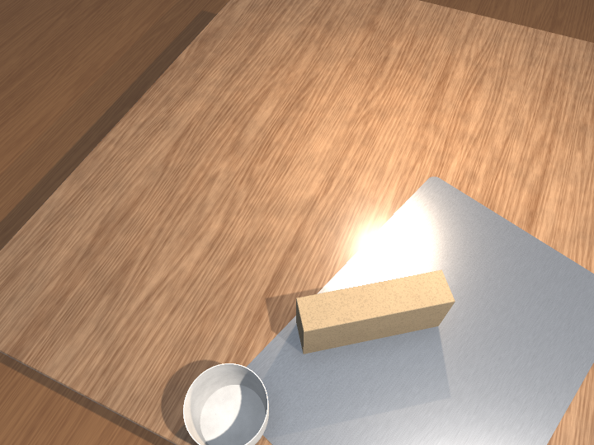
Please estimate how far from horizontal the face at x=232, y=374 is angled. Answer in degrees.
85
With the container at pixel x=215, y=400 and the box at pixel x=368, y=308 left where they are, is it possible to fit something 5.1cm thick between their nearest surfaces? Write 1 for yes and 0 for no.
1
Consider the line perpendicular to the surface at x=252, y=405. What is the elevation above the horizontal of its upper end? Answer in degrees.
90
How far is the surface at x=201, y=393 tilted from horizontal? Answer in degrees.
83
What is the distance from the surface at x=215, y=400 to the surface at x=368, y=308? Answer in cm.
29.5
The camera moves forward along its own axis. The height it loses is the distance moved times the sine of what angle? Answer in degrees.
57
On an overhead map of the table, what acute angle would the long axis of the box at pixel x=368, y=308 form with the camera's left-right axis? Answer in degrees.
12
